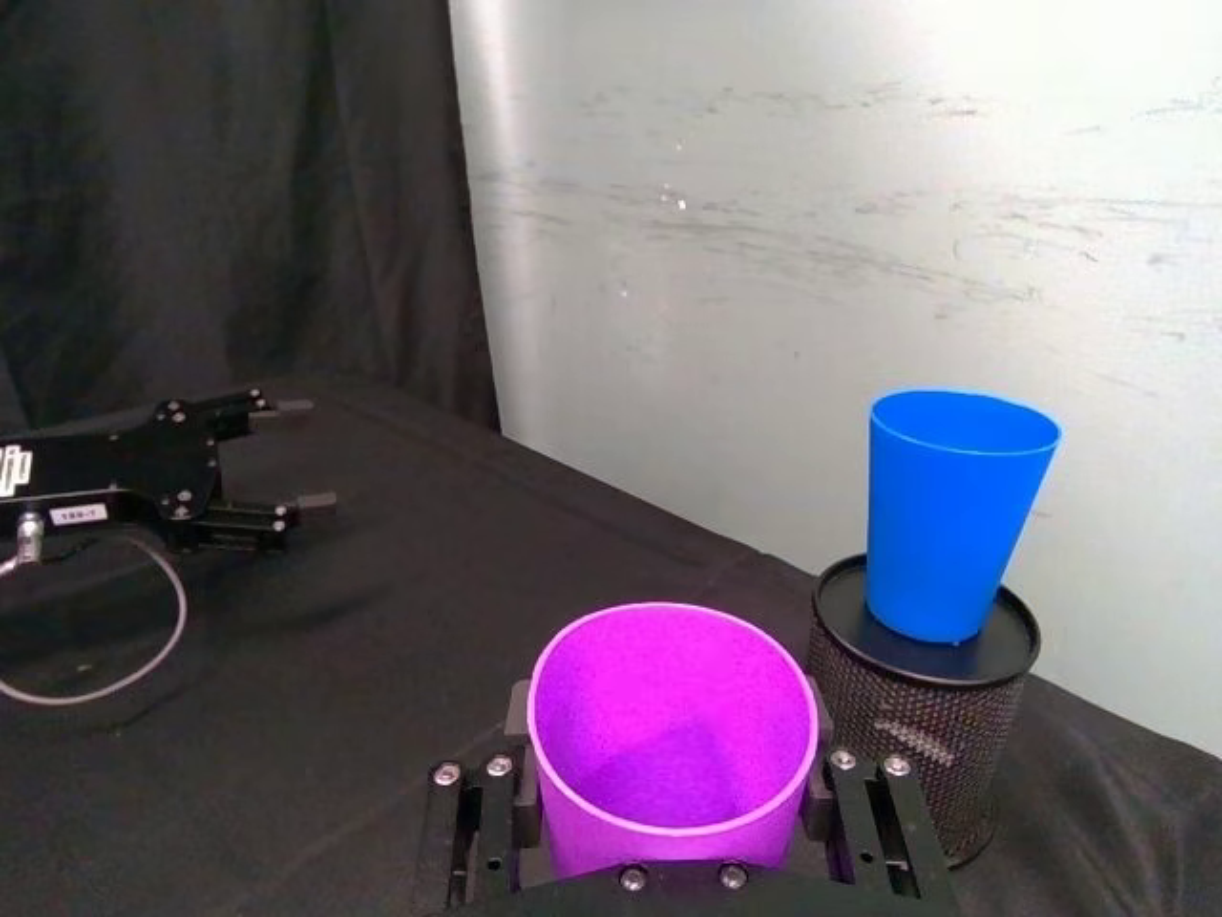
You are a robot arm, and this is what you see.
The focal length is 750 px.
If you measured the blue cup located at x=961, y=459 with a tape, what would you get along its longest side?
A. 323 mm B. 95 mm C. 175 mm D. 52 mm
B

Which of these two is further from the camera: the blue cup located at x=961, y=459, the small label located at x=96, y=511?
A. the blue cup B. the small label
B

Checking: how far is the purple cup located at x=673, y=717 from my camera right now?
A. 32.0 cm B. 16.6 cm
B

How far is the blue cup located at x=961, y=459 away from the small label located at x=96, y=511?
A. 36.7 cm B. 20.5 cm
A

